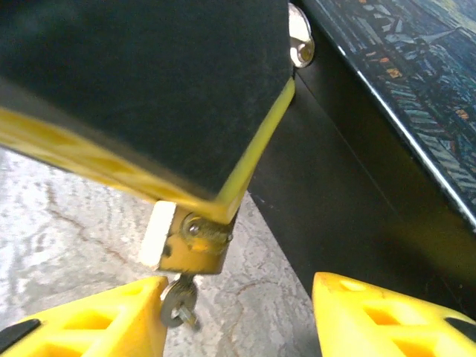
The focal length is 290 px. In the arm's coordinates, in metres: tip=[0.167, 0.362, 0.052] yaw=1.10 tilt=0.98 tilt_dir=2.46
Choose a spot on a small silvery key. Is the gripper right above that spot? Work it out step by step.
Small silvery key: pixel (178, 301)
Spot straight below the gripper: (218, 301)
Gap right in the image ≈ -0.021 m
Gap up in the image ≈ -0.005 m
Image right, in the arm's axes = (cos(yaw), sin(yaw)) = (cos(1.10), sin(1.10)) = (0.454, 0.891)
Image up, in the arm's axes = (-sin(yaw), cos(yaw)) = (-0.891, 0.454)
Move = gap right × image right + gap up × image up = -0.021 × (0.454, 0.891) + (-0.005) × (-0.891, 0.454) = (-0.005, -0.021) m
New position = tip + move = (0.167, 0.362) + (-0.005, -0.021) = (0.162, 0.341) m
Distance to move = √((-0.005)² + (-0.021)²) = 0.022 m
Lined up (within 0.02 m)? 0.022 ≥ 0.02, so no
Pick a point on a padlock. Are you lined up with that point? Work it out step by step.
Padlock: pixel (195, 249)
Spot straight below the gripper: (218, 301)
Gap right in the image ≈ -0.019 m
Gap up in the image ≈ 0.007 m
Image right, in the arm's axes = (cos(yaw), sin(yaw)) = (cos(1.10), sin(1.10)) = (0.454, 0.891)
Image up, in the arm's axes = (-sin(yaw), cos(yaw)) = (-0.891, 0.454)
Move = gap right × image right + gap up × image up = -0.019 × (0.454, 0.891) + 0.007 × (-0.891, 0.454) = (-0.015, -0.014) m
New position = tip + move = (0.167, 0.362) + (-0.015, -0.014) = (0.152, 0.348) m
Distance to move = √((-0.015)² + (-0.014)²) = 0.021 m
Lined up (within 0.02 m)? 0.021 ≥ 0.02, so no
